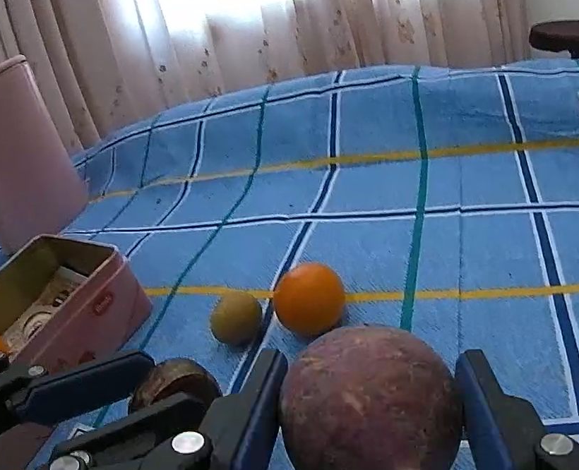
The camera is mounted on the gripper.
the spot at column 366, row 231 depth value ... 0.28 metres
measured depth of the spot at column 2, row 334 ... 0.31 metres
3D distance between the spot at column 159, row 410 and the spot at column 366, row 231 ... 0.19 metres
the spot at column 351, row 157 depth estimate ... 0.36 metres
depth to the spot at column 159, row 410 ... 0.12 metres
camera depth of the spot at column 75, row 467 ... 0.07 metres
